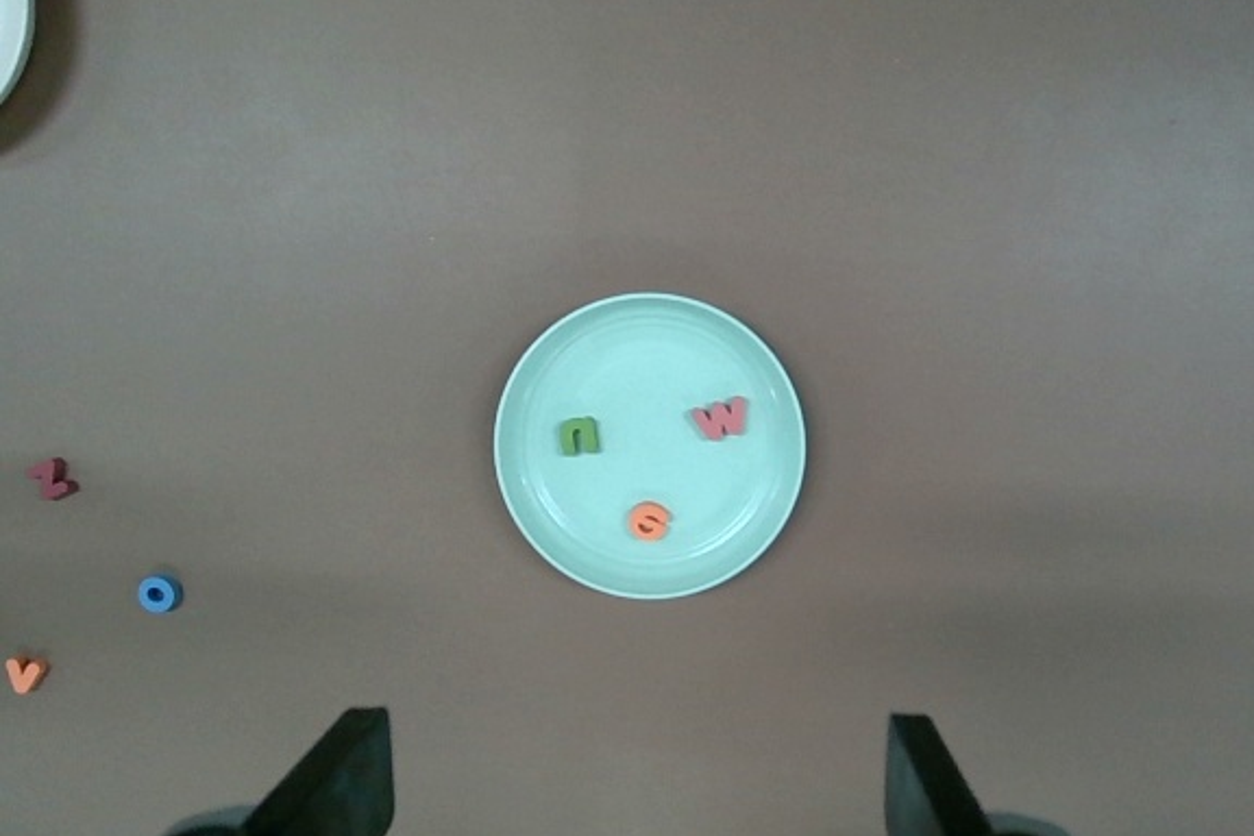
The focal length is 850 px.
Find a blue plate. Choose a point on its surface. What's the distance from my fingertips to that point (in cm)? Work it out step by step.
Where the fingertips would meet: at (646, 732), depth ≈ 16.4 cm
Blue plate: at (641, 482), depth ≈ 56.1 cm
Forward = object depth − fingertip depth = 56.1 − 16.4 = 39.7 cm
Right of the fingertips ≈ -3.0 cm
Down from the fingertips ≈ -2.2 cm
Total distance = √(forward² + right² + down²) = √(39.7² + (-3.0)² + (-2.2)²) = 39.9 cm
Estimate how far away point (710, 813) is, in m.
0.600
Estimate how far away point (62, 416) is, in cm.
56.0
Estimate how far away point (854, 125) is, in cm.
53.2
